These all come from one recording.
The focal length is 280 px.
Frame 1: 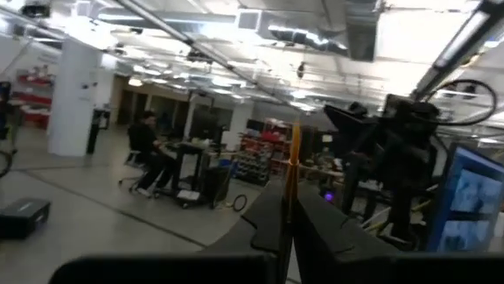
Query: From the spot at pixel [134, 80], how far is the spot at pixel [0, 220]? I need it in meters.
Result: 3.72 m
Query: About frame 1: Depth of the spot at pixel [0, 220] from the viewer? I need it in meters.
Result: 2.82 m
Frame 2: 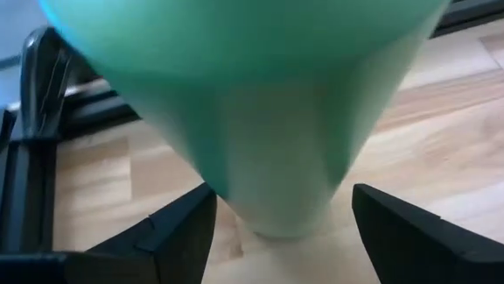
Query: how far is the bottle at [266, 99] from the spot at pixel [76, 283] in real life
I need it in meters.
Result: 0.04 m
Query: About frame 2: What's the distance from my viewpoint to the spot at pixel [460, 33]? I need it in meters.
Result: 0.18 m
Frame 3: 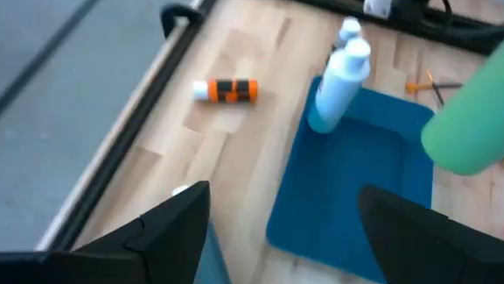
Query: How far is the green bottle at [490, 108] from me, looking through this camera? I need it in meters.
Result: 0.14 m
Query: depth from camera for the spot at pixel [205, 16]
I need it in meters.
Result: 0.54 m
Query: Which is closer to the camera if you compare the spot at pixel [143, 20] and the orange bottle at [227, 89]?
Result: the orange bottle at [227, 89]
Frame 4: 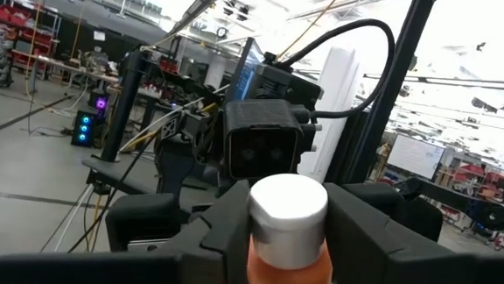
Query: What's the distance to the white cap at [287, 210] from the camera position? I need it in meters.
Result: 0.09 m
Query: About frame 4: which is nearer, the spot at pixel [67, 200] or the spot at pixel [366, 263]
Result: the spot at pixel [366, 263]
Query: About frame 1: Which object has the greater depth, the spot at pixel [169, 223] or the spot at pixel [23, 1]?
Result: the spot at pixel [23, 1]
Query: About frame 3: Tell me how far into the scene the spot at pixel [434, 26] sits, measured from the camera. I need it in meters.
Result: 0.54 m
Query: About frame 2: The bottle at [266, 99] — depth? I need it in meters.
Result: 0.04 m
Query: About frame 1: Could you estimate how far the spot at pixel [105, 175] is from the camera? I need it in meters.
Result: 5.39 m
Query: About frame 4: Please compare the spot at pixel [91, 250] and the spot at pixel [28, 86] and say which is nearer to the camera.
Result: the spot at pixel [91, 250]
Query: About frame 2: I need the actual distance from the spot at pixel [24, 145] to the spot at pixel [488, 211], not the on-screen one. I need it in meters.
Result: 0.25 m
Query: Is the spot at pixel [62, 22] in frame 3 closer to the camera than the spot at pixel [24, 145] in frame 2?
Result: no
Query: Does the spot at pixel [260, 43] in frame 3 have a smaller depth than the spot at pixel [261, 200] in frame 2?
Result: no
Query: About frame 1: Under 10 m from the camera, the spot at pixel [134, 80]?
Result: yes
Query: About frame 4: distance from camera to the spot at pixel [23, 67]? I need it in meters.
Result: 4.67 m
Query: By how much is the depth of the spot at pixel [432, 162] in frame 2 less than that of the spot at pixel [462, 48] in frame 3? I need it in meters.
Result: 0.39 m
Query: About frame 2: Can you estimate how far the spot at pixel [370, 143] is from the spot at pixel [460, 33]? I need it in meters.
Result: 0.10 m
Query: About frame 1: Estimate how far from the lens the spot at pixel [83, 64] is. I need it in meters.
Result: 5.27 m
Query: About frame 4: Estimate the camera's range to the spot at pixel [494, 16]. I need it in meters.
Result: 2.91 m
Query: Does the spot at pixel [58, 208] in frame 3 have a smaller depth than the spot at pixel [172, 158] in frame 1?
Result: yes
